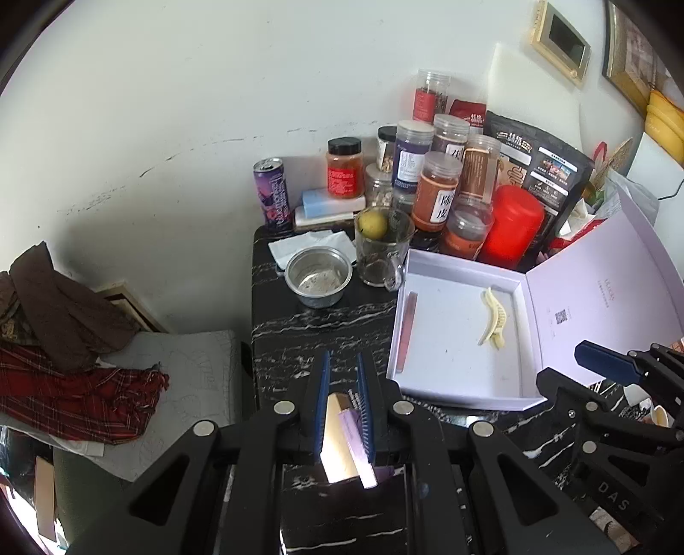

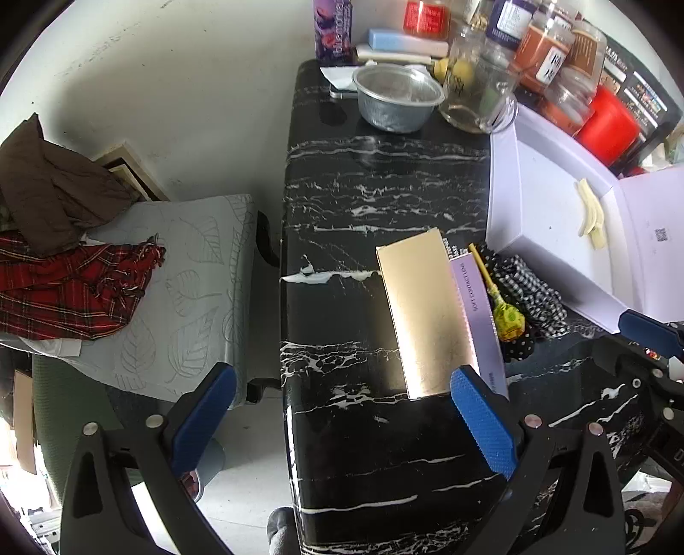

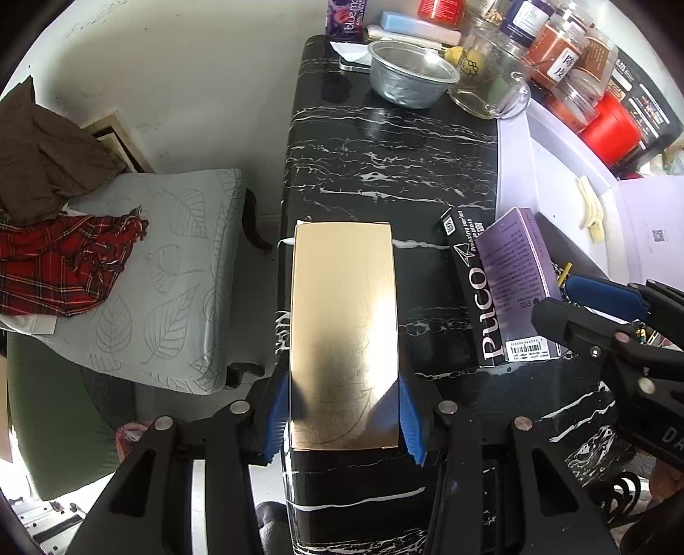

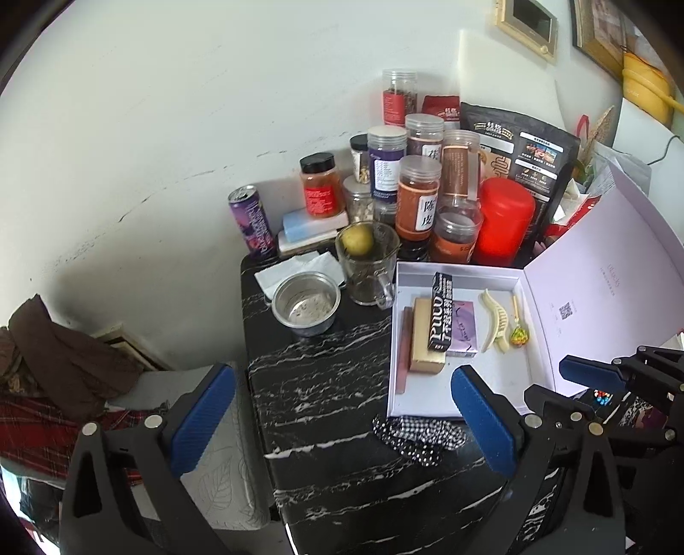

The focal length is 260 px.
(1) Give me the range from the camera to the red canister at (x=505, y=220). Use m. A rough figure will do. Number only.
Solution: 0.34
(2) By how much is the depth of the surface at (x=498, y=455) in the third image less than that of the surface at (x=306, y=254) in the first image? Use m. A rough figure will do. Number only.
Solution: 0.35
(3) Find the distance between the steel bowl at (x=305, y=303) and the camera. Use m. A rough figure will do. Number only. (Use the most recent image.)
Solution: 0.42
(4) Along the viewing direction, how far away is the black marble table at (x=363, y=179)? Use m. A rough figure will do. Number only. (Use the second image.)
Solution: 0.23
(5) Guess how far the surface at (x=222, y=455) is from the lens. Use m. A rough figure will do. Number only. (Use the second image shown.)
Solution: 0.76
